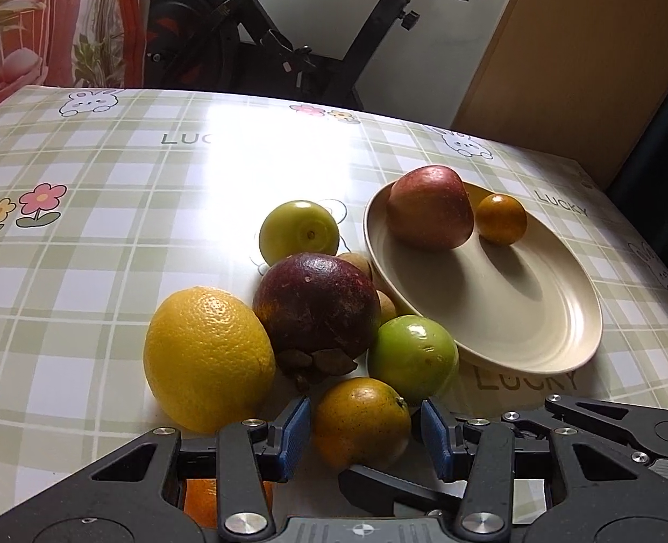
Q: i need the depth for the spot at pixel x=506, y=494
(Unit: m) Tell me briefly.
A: The distance from the camera to the spot at pixel x=506, y=494 is 0.063 m.
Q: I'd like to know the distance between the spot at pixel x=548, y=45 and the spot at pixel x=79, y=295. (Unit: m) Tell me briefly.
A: The distance from the spot at pixel x=548, y=45 to the spot at pixel x=79, y=295 is 0.706 m.
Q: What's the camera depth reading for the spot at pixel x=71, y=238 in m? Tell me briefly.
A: The depth of the spot at pixel x=71, y=238 is 0.229 m.
